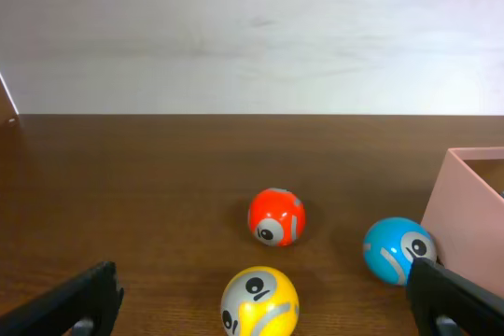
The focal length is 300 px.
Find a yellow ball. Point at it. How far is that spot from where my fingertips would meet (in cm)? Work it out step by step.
Where the fingertips would meet: pixel (264, 275), depth ≈ 9.5 cm
Yellow ball: pixel (260, 300), depth ≈ 20.3 cm
Forward = object depth - fingertip depth = 20.3 - 9.5 = 10.8 cm
Right of the fingertips ≈ -0.4 cm
Down from the fingertips ≈ 5.5 cm
Distance = √(forward² + right² + down²) = √(10.8² + (-0.4)² + 5.5²) = 12.1 cm
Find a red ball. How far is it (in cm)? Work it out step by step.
Pixel: (277, 213)
Opposite edges: (248, 217), (304, 217)
Span in pixels = 304 - 248 = 56 px
Real span ≈ 5.5 cm
Distance = focal length × real span / span in pixels = 300 × 5.5 / 56 = 29.5 cm
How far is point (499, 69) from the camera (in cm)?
55.4
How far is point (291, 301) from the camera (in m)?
0.21
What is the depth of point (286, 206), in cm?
29.4
